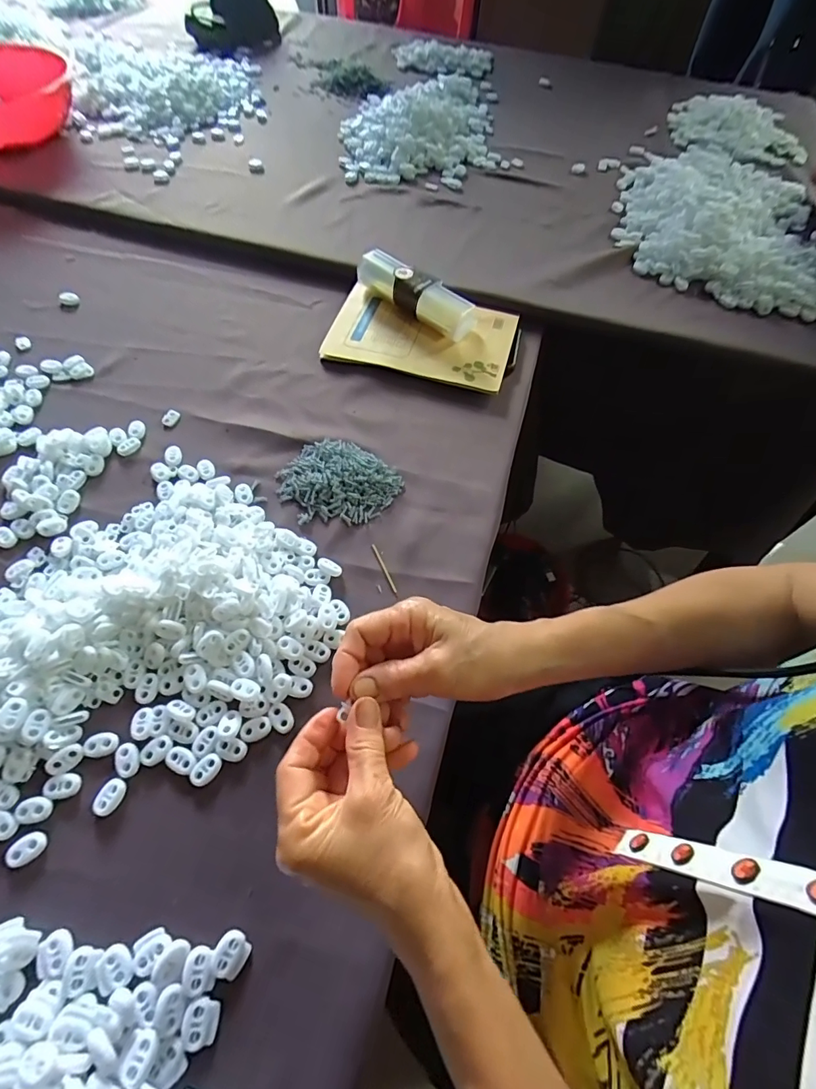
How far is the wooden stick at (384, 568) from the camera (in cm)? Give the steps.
Endpoints: (372, 544), (397, 598)
True size ~ 5.2 cm
Apparent size = sqrt((397 - 372)**2 + (598 - 544)**2) = 60 px
Focal length ~ 470 px
Distance = focal length * true size / apparent size = 470 * 5.2 / 60 = 40.7 cm
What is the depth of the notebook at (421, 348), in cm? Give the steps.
Endpoints: (331, 324), (511, 360)
True size ~ 21.3 cm
Apparent size = sqrt((511 - 331)**2 + (360 - 324)**2) = 184 px
Distance = focal length * true size / apparent size = 470 * 21.3 / 184 = 54.4 cm
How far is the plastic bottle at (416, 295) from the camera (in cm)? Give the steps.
Endpoints: (361, 259), (473, 327)
True size ~ 15.4 cm
Apparent size = sqrt((473 - 361)**2 + (327 - 259)**2) = 131 px
Distance = focal length * true size / apparent size = 470 * 15.4 / 131 = 55.3 cm
